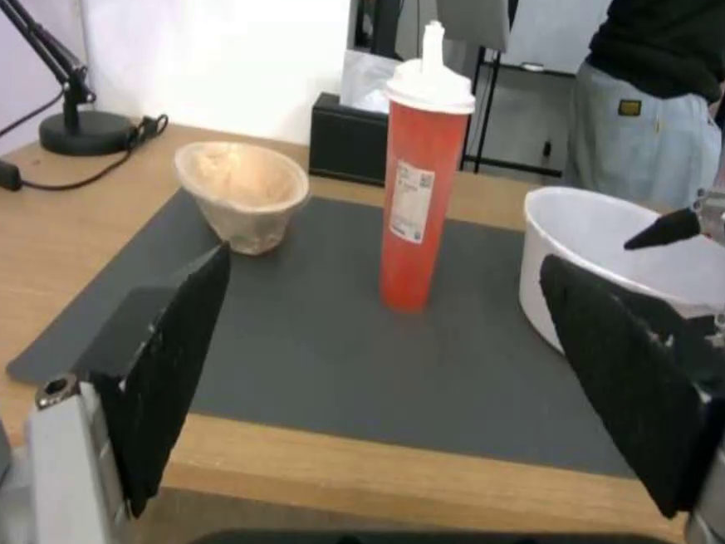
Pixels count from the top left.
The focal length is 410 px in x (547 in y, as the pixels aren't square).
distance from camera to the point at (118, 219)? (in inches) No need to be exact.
20 in from the camera.
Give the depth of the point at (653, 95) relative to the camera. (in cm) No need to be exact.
108 cm or so.
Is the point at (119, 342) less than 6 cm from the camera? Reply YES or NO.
NO.
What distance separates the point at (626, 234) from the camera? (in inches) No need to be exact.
I'd estimate 21 in.
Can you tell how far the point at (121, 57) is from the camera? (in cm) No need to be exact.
Somewhere near 81 cm.
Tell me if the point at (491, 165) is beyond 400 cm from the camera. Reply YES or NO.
NO.
